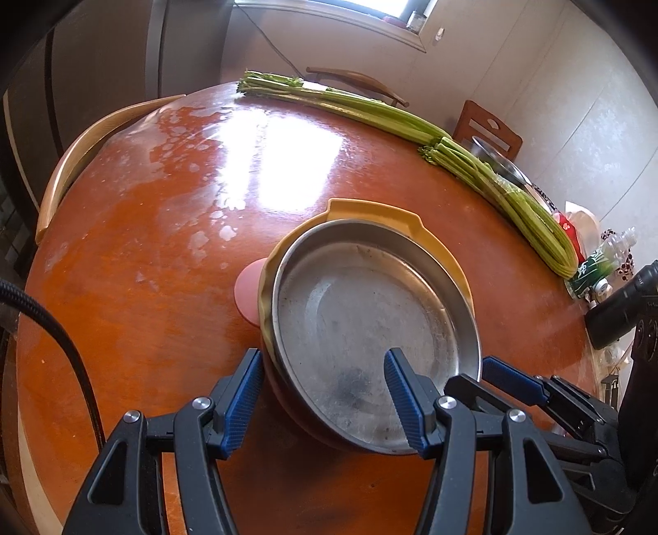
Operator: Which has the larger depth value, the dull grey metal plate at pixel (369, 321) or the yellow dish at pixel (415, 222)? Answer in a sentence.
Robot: In this photo, of the dull grey metal plate at pixel (369, 321) and the yellow dish at pixel (415, 222), the more distant one is the yellow dish.
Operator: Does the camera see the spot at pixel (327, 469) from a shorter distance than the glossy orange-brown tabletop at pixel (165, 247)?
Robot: Yes
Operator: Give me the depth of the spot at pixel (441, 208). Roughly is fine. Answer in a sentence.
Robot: The distance between the lens and the spot at pixel (441, 208) is 30 cm.
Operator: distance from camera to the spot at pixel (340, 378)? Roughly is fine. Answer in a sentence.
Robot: From the lens, the spot at pixel (340, 378) is about 12 cm away.
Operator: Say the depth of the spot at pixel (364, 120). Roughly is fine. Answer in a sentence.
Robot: The depth of the spot at pixel (364, 120) is 38 cm.
